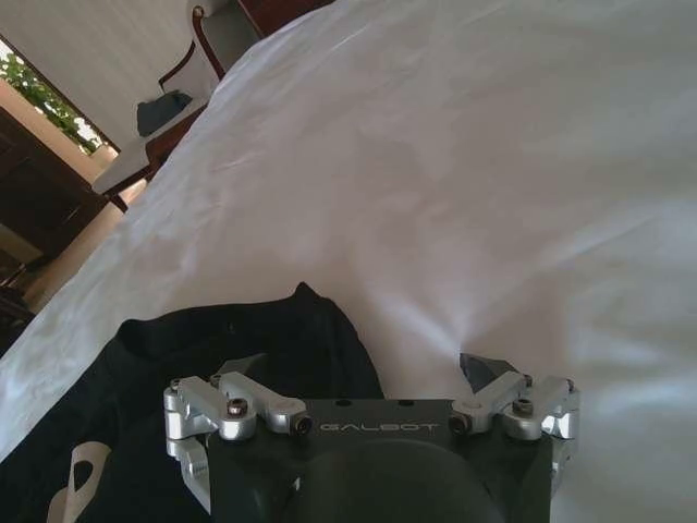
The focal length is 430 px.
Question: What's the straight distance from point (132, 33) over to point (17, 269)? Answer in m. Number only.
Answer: 2.71

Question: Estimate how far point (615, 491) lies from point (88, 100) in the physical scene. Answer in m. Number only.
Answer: 4.48

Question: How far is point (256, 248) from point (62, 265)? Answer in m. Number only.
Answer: 4.22

